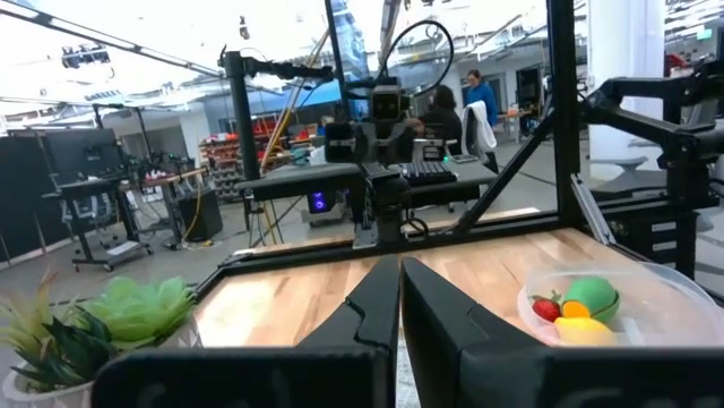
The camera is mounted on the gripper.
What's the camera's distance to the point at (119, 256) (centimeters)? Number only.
340.0
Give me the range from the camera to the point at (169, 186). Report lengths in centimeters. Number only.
364.2
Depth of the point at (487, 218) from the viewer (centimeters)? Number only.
80.2
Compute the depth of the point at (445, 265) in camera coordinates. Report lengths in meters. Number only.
0.654
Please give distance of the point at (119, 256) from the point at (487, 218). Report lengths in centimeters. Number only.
368.1
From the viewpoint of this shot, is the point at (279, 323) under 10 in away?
No.
